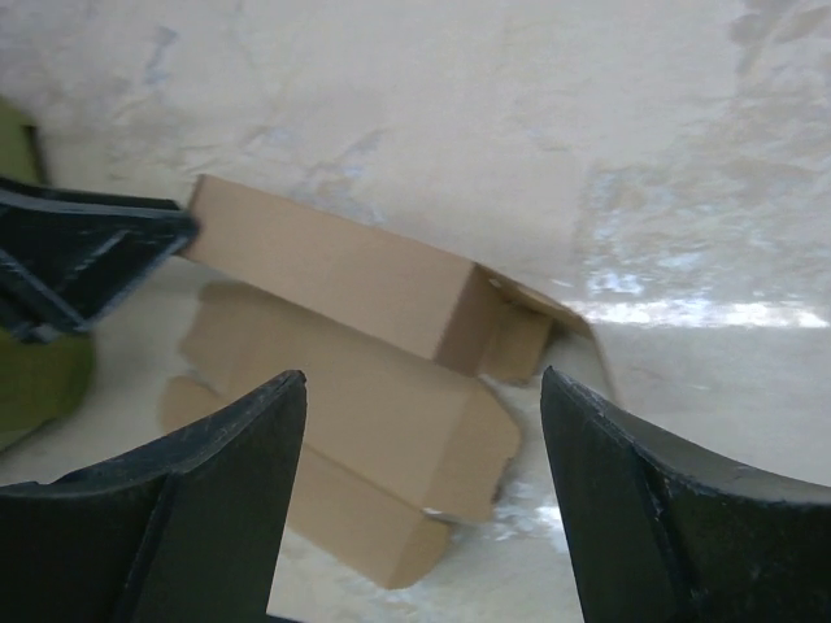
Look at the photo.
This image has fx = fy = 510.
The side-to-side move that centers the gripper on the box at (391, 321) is 1.4 centimeters left.
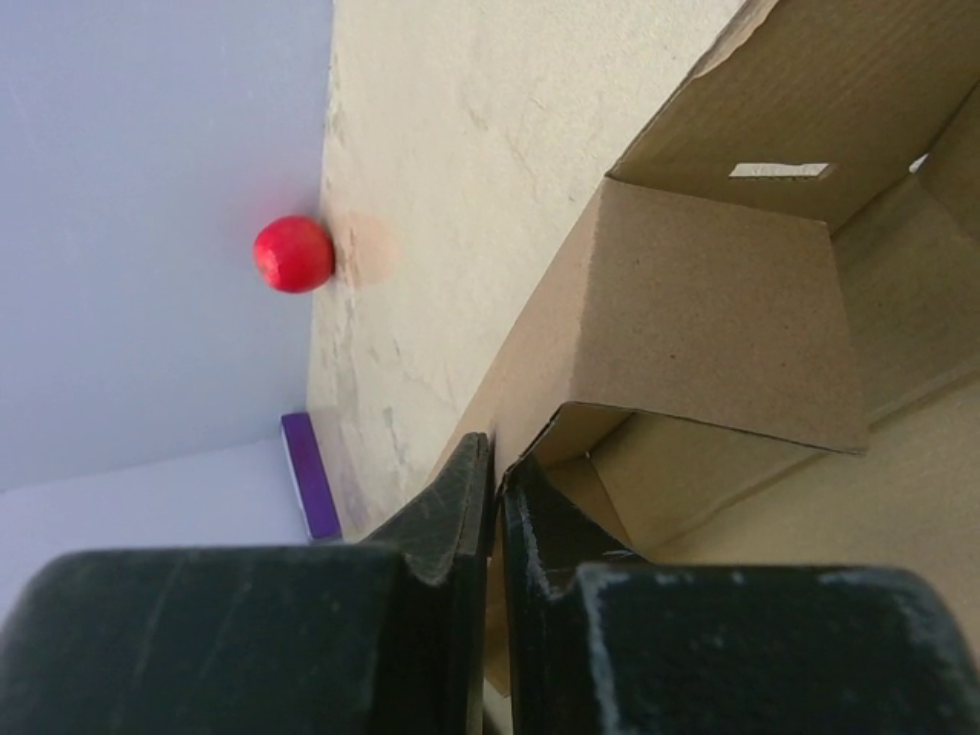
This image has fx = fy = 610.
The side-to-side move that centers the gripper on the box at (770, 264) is 5.2 centimeters right.
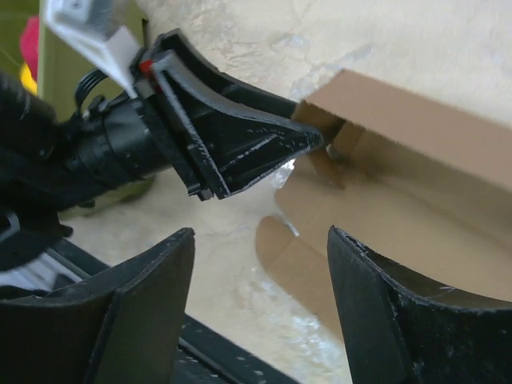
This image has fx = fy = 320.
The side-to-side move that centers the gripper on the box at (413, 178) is 13.3 centimeters right.
